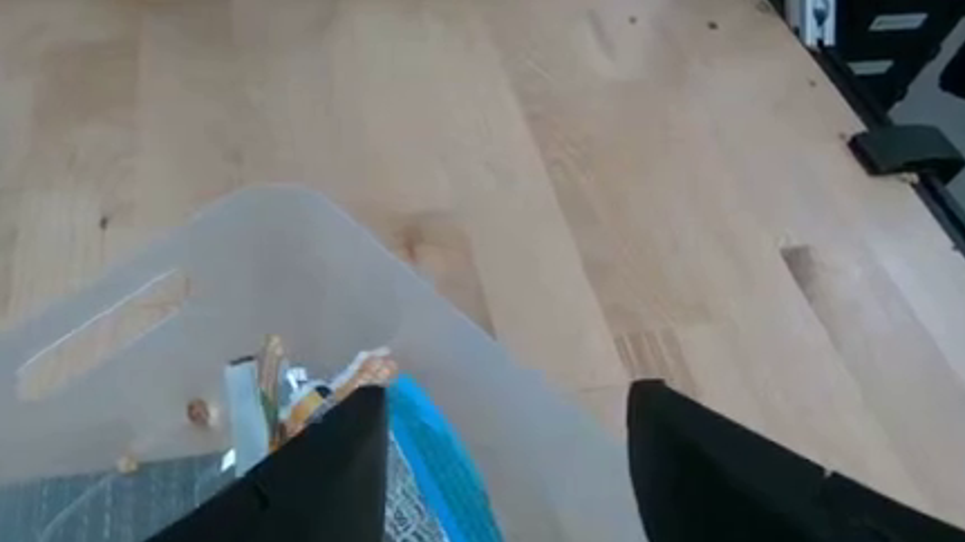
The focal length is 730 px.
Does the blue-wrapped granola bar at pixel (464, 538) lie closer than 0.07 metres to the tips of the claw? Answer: No.
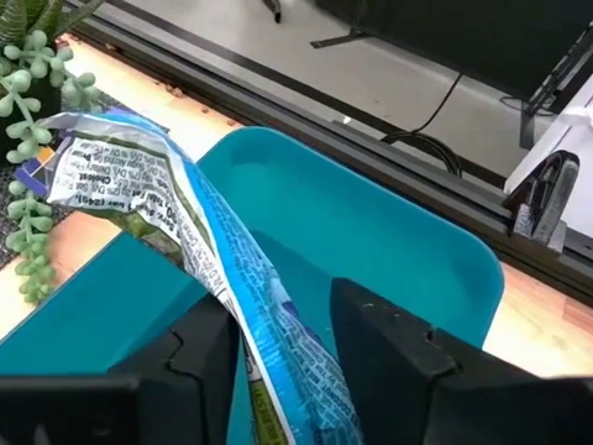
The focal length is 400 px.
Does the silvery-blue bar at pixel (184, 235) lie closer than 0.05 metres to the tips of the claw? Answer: Yes.
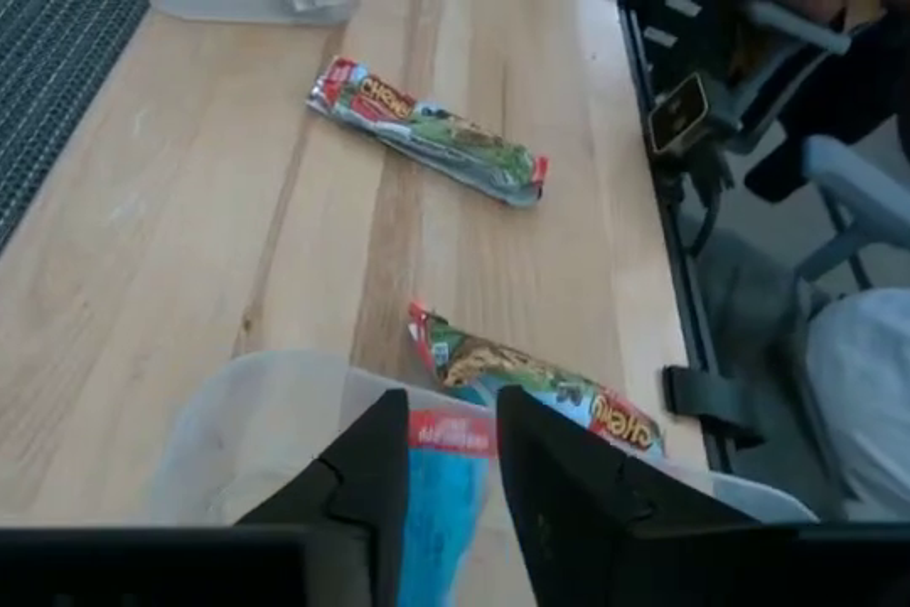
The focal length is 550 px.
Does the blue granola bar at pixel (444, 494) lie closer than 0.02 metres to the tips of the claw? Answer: No.
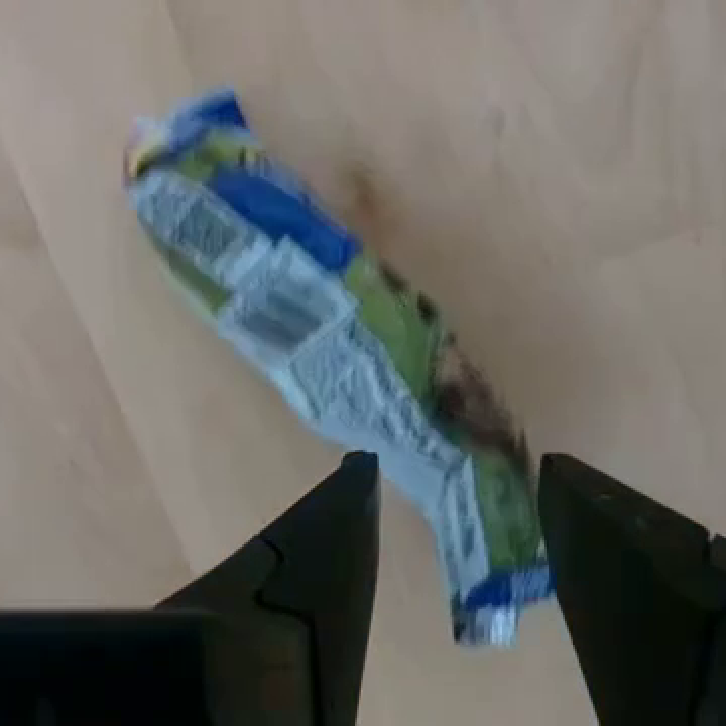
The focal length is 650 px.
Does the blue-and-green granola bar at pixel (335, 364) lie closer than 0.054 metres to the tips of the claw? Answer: Yes.
